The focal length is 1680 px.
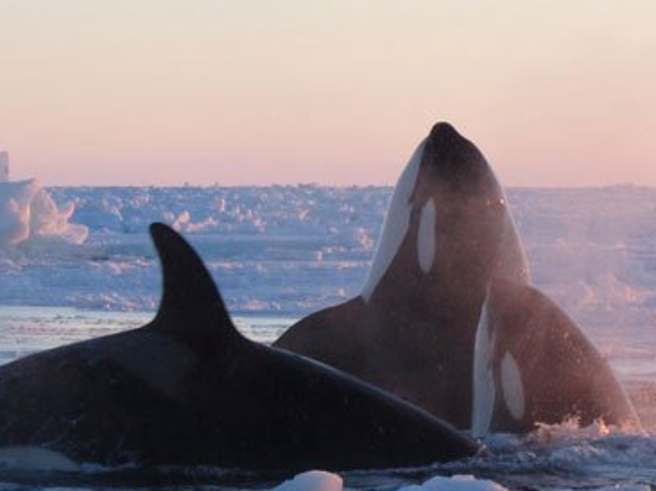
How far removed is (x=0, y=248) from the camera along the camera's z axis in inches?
1463

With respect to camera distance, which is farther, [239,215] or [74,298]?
[239,215]

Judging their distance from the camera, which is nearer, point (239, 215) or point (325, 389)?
point (325, 389)

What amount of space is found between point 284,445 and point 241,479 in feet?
1.01

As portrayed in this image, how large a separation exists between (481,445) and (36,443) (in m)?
2.12

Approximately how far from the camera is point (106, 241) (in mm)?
47128

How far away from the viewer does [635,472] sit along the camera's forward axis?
765 cm

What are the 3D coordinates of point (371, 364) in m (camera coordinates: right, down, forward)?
(0.25, 0.67, 9.43)

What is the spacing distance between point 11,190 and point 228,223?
55.1ft

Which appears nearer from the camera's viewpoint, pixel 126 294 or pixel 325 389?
pixel 325 389

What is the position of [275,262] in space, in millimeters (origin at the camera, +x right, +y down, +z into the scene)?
(-1094, 354, 34901)

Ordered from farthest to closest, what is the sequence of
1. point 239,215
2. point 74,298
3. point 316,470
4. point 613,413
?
point 239,215, point 74,298, point 613,413, point 316,470

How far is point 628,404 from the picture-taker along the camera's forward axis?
8707mm

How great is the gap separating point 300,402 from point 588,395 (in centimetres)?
177

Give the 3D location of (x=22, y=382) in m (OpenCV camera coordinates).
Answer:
(-1.38, 0.62, 7.63)

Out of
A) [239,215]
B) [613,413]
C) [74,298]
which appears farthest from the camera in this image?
[239,215]

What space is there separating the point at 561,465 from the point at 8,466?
251cm

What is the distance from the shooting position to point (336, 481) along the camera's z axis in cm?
675

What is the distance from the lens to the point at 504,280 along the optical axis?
8.70 metres

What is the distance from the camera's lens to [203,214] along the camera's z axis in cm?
6117

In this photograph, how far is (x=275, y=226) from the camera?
54.1m

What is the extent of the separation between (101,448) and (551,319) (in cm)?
242

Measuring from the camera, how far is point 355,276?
29.3 m
